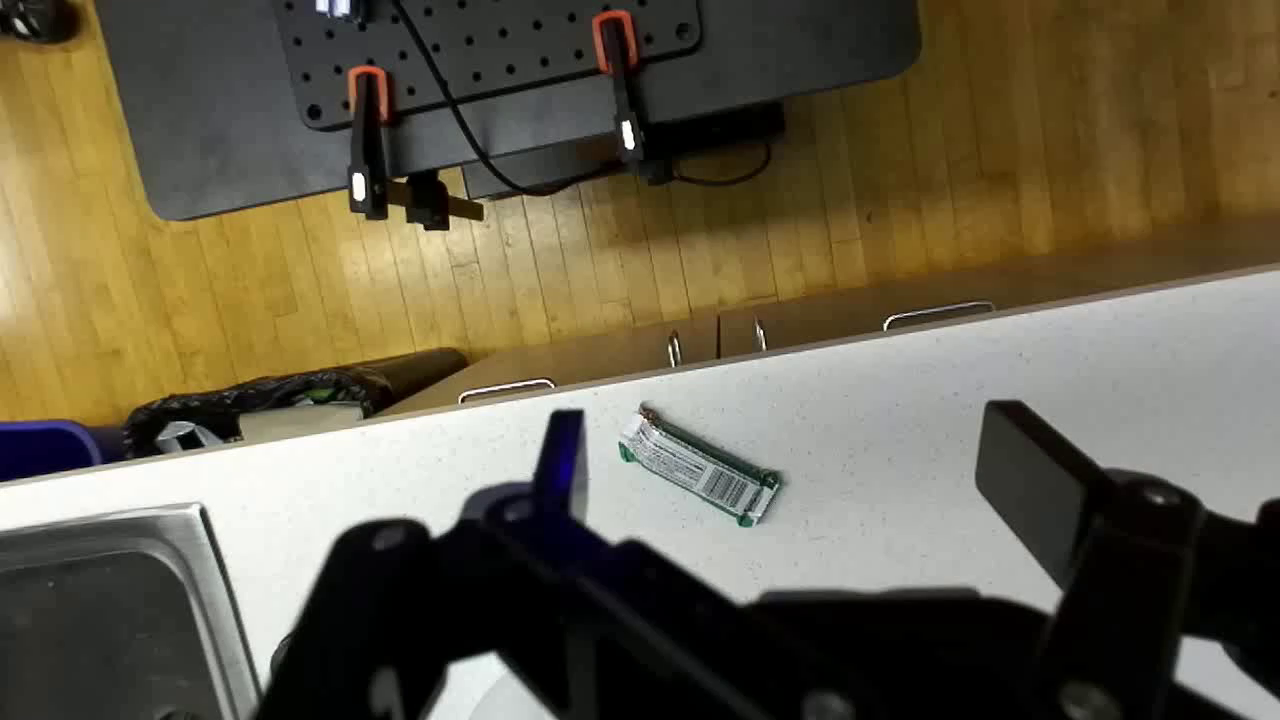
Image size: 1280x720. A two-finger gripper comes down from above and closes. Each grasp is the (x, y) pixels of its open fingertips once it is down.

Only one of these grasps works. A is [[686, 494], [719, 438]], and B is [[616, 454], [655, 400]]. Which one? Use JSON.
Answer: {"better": "A", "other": "slips"}

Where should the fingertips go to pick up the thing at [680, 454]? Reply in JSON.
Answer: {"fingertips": [[685, 500], [722, 433]]}

